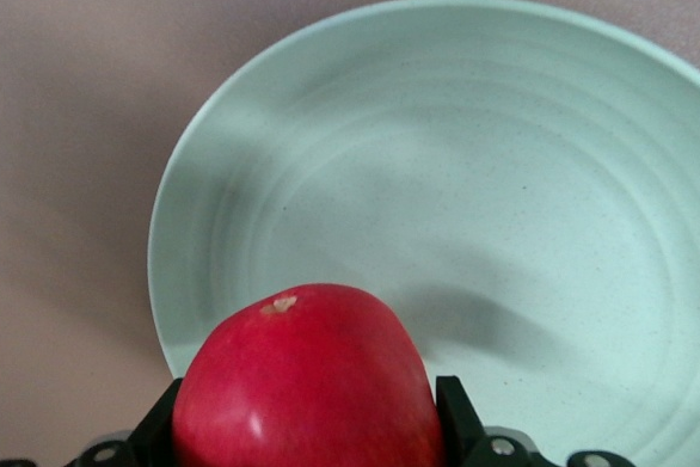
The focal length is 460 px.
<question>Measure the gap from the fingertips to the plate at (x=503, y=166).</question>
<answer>It's 101mm.</answer>
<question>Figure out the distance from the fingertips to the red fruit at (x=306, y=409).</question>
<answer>Roughly 64mm.</answer>
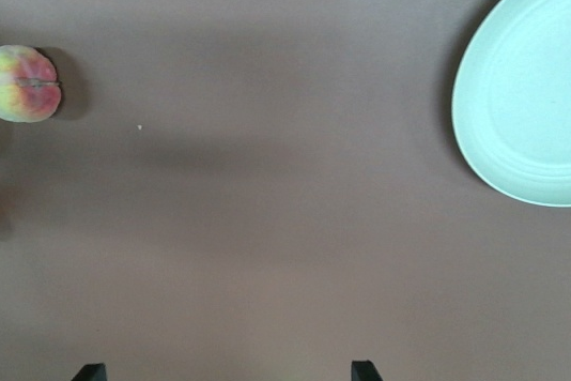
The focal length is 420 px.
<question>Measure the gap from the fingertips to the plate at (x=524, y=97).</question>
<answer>It's 377mm.</answer>
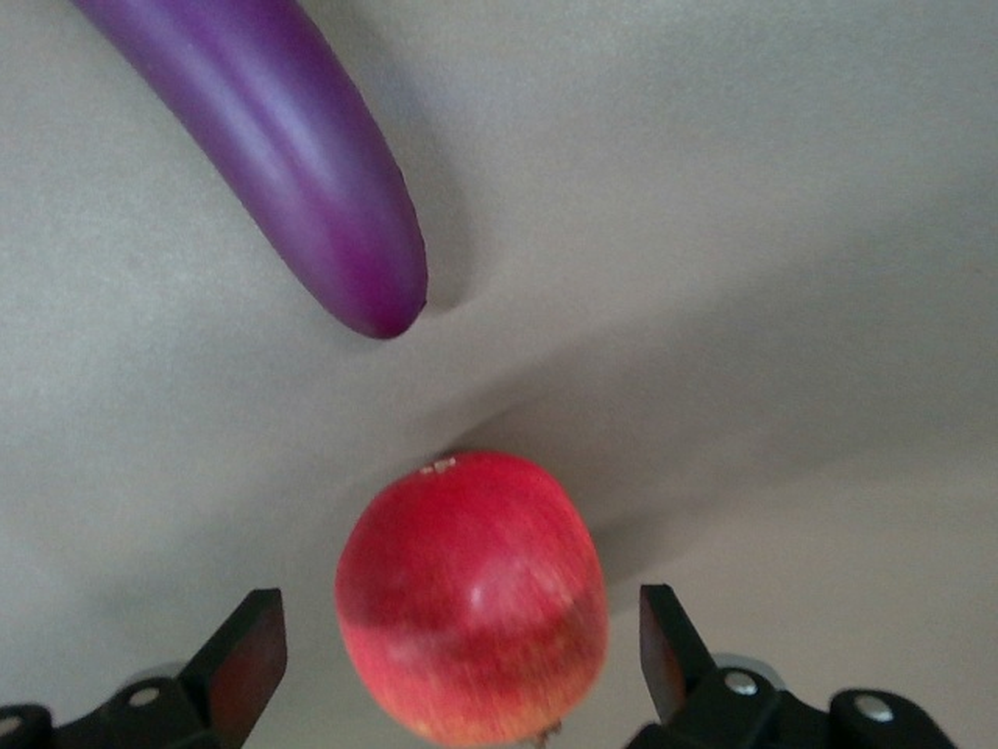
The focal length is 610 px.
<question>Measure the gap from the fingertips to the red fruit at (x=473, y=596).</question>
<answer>It's 27mm.</answer>
